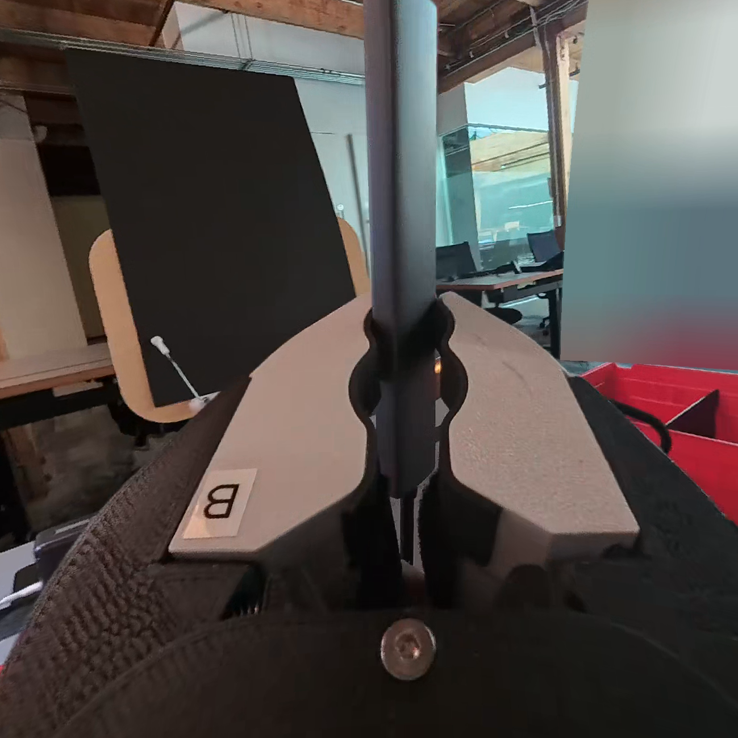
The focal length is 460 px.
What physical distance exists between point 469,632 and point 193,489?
0.152 ft

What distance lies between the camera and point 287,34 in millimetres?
4548

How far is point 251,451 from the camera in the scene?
82mm

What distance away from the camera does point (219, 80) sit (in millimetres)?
628

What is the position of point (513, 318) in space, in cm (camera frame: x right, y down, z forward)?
(107.2, -38.2, 322.6)

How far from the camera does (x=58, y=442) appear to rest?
10.999 ft

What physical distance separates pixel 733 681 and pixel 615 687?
15mm

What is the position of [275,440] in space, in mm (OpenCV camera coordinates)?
(-16, 12, 83)

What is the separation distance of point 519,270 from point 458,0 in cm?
347.9

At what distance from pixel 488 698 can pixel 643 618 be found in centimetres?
2.3

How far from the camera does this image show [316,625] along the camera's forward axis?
0.055 metres

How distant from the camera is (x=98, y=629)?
6.1 cm

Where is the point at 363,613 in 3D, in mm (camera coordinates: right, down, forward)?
(0, 27, 55)

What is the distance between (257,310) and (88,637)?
22.18 inches

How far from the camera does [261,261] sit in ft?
2.015

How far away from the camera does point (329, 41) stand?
4776 millimetres

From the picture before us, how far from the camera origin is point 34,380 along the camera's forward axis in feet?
5.033
